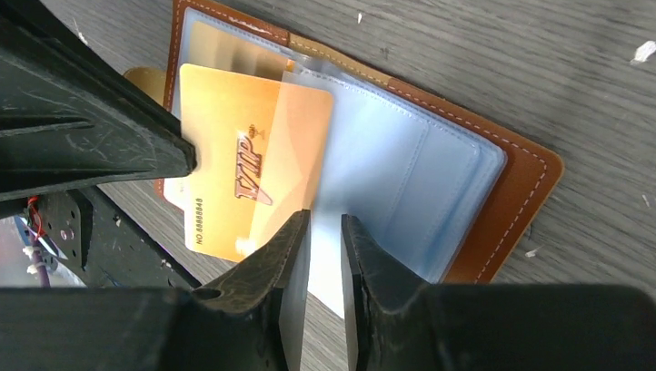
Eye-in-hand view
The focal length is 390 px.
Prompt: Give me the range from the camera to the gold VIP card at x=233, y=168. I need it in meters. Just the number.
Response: 0.153

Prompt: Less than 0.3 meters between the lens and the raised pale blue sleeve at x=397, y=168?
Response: Yes.

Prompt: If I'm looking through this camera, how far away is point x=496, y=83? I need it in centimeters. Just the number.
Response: 11.4

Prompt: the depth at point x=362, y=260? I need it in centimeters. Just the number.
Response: 9.6

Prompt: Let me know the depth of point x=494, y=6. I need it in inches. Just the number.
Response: 4.3

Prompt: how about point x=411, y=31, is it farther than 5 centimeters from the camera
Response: Yes.

